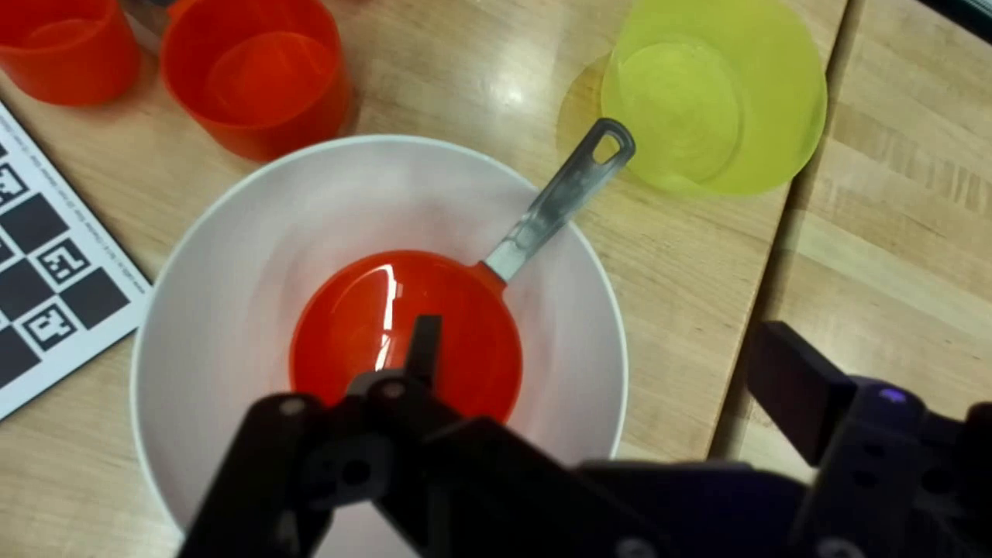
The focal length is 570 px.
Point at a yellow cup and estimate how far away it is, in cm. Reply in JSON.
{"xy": [714, 82], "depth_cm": 33.8}
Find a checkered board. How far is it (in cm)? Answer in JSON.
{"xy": [74, 285], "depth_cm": 25.2}
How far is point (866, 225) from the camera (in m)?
0.357
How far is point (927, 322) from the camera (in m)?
0.360
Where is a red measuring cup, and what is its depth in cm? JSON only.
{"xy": [397, 285], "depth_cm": 24.8}
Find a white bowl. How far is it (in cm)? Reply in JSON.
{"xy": [370, 194], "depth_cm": 24.0}
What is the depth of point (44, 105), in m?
0.259
